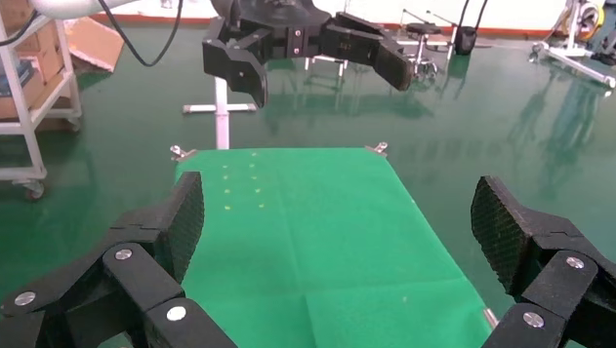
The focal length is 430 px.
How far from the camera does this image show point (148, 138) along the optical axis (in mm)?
2549

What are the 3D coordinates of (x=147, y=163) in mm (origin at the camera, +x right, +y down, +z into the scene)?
(-870, -59, 2324)

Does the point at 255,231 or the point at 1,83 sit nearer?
the point at 255,231

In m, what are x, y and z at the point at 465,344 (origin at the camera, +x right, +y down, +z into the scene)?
(0.266, 0.288, 0.719)

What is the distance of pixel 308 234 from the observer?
3.145ft

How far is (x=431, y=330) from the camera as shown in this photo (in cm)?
74.4

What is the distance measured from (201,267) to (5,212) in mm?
1571

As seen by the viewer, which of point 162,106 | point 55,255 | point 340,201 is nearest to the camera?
point 340,201

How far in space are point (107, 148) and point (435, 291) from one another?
2169mm

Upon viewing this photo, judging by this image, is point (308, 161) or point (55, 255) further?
point (55, 255)

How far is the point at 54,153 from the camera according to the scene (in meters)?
2.382

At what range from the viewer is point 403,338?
28.61 inches

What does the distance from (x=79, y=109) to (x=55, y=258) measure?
124.6 centimetres

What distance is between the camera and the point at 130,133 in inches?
102.58

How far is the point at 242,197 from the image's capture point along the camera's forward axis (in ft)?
3.512

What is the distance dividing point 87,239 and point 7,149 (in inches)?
34.36

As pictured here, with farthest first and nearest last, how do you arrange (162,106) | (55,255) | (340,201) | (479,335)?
(162,106), (55,255), (340,201), (479,335)

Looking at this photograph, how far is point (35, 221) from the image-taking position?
188.2 centimetres

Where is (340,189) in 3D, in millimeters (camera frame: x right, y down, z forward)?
(84, 40, 1112)

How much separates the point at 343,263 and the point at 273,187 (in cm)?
32.0

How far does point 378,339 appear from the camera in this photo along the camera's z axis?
28.58 inches

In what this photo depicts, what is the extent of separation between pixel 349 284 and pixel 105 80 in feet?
10.461

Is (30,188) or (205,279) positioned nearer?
(205,279)
